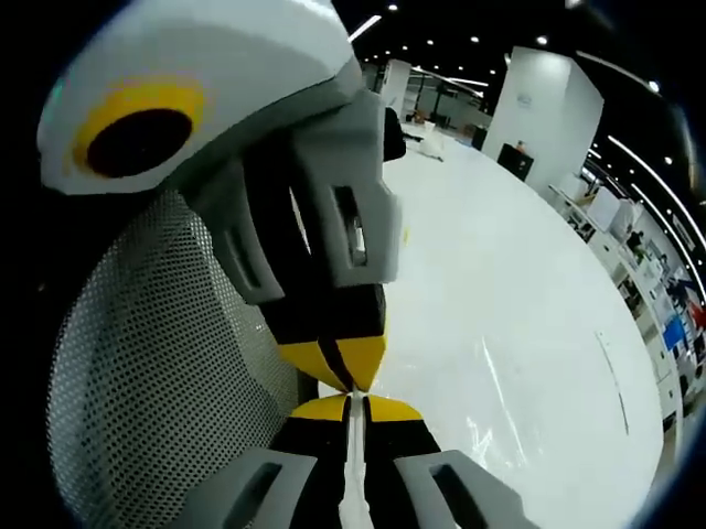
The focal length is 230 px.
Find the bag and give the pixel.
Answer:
(351, 463)

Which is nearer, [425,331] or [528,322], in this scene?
[425,331]

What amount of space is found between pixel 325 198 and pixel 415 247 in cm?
29.4

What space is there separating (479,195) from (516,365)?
535mm

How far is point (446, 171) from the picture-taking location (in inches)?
26.33

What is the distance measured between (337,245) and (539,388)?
319mm

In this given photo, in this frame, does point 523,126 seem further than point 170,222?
Yes

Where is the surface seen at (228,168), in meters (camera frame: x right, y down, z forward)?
(-0.043, -0.040, 0.065)

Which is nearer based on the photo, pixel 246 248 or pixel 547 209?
pixel 246 248

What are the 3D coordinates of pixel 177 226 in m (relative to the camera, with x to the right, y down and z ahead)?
(-0.129, -0.041, 0.130)

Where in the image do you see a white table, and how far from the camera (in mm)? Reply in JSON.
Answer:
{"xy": [519, 320], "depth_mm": 281}

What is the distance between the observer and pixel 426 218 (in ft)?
1.355

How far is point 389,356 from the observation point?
220 millimetres

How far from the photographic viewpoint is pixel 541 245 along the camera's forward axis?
47.5 cm

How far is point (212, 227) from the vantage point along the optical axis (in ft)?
0.257

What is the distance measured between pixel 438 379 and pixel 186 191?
24.5 cm

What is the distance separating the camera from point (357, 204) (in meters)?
0.070

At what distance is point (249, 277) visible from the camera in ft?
0.294

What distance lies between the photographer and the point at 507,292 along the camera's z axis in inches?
12.45
